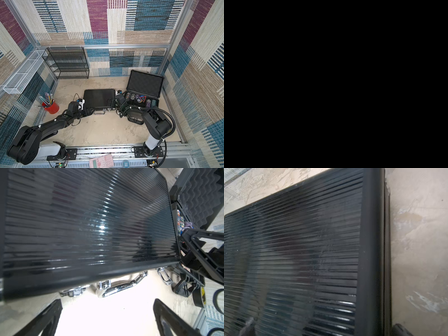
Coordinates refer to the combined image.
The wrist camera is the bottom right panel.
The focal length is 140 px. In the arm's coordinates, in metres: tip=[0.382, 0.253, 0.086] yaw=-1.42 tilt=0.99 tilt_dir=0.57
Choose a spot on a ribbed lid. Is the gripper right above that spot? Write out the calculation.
Ribbed lid: pixel (299, 261)
Going straight down, the gripper lands at: (332, 333)
Offset right in the picture: about -0.039 m
Offset up in the picture: about 0.062 m
Picture right, in the arm's axes = (cos(yaw), sin(yaw)) = (cos(-1.42), sin(-1.42)) = (0.150, -0.989)
Picture up, in the arm's axes = (-sin(yaw), cos(yaw)) = (0.989, 0.150)
Move = offset right * picture right + offset up * picture up = -0.039 * (0.150, -0.989) + 0.062 * (0.989, 0.150) = (0.055, 0.048) m
Goal = tip + move = (0.382, 0.253) + (0.055, 0.048) = (0.437, 0.301) m
Length of the move = sqrt(0.055^2 + 0.048^2) = 0.073 m
Lined up (within 0.02 m)? 0.073 >= 0.02, so no
